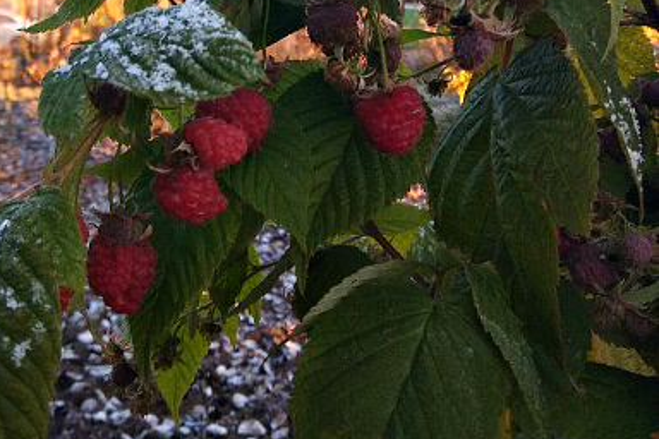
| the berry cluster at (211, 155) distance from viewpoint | 0.318 m |
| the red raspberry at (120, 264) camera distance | 0.333 m |
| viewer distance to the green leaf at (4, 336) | 0.296 m |
